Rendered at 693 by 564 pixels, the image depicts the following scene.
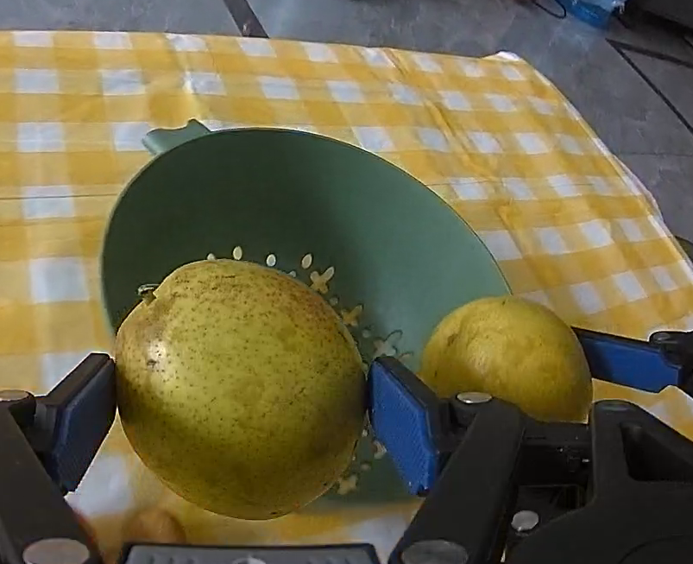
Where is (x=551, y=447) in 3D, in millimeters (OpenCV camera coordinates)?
(33, 27, 97)

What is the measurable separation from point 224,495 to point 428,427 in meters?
0.05

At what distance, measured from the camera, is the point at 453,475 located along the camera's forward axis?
0.269 feet

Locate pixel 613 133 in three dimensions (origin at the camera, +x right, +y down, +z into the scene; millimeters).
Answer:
(770, -398, 1690)

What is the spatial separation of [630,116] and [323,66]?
5.358 ft

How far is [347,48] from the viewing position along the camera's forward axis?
565 mm

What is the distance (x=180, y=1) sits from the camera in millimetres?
1260

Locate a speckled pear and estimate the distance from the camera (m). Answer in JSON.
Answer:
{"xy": [236, 389], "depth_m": 0.127}

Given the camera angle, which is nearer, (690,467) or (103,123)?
(690,467)

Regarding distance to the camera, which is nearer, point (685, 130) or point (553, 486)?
point (553, 486)

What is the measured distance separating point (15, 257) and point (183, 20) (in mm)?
1066

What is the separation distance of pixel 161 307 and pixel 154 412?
0.02 metres

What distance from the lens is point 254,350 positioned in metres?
0.13

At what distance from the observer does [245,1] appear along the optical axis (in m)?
1.35

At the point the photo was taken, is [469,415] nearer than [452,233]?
Yes

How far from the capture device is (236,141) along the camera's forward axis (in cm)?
30.8

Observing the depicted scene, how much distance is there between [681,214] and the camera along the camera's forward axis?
158.9 cm

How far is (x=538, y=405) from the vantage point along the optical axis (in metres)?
0.20
